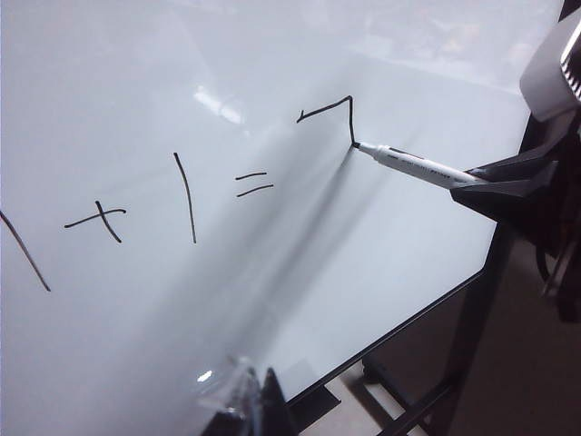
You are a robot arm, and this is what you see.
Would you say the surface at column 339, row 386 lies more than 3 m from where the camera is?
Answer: No
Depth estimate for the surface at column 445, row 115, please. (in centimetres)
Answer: ~39.5 cm
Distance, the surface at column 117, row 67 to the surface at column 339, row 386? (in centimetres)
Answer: ~121.3 cm
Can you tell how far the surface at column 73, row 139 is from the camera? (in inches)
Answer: ~8.6 in
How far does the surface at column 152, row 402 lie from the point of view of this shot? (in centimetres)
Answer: ~34.9 cm
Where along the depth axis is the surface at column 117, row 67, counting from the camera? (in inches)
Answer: ~8.4 in
